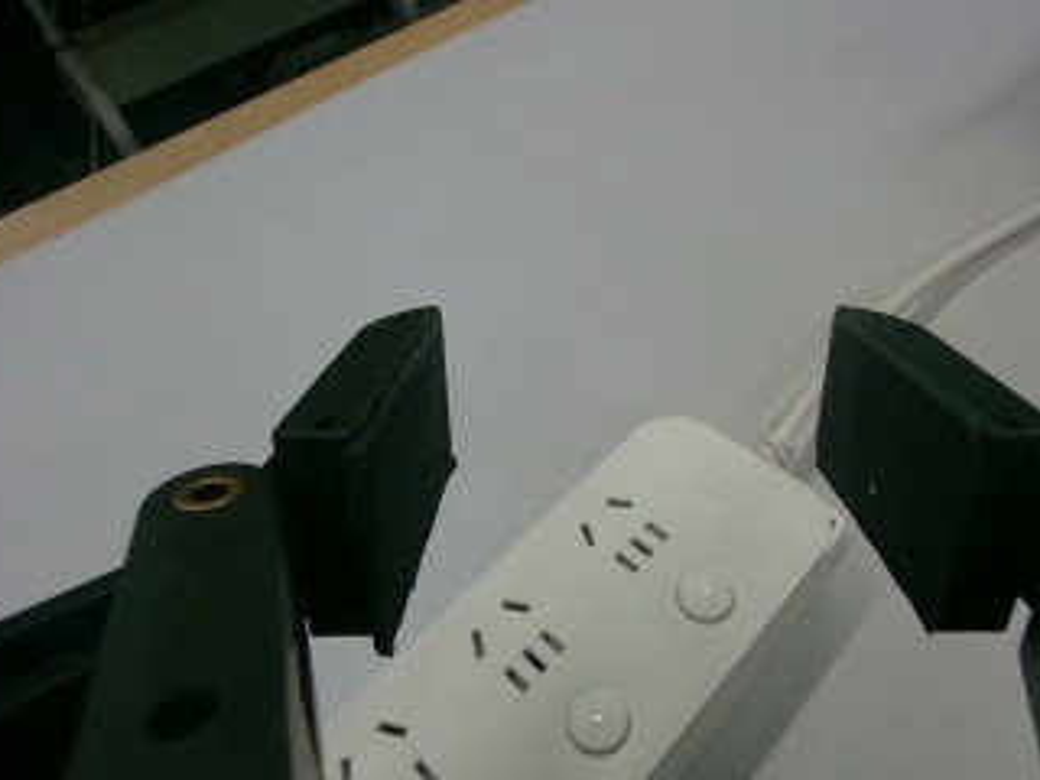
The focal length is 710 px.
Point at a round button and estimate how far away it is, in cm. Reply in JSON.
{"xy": [599, 716], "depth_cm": 16.6}
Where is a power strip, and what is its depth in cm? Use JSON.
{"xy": [586, 664], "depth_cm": 17.6}
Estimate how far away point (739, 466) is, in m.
0.209
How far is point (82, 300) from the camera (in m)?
0.356
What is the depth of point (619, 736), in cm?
16.3
